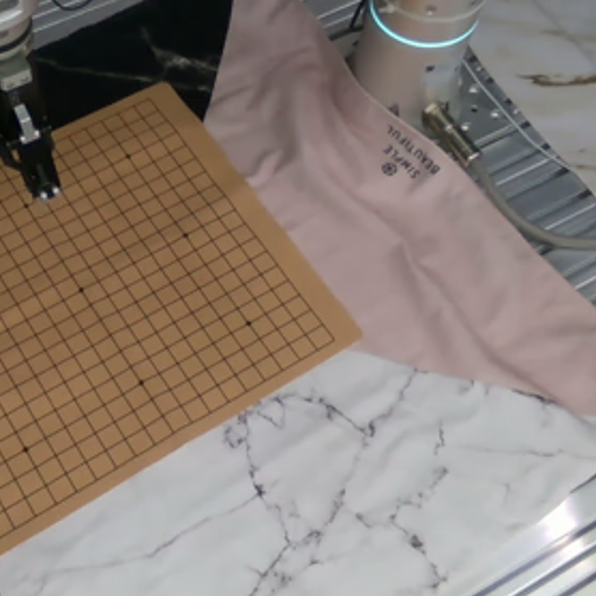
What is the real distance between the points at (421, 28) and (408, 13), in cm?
2.4
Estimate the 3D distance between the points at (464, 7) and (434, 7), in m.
0.035
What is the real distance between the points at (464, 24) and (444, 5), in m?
0.053
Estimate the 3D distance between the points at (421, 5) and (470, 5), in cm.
5.6
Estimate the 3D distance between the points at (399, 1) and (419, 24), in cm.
3.5
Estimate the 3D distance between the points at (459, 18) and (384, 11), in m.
0.081
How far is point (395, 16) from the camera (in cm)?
108.9
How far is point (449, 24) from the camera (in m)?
1.080
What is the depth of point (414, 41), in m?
1.104
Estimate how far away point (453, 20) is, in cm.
107.5
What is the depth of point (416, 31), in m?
1.090
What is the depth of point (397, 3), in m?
1.074
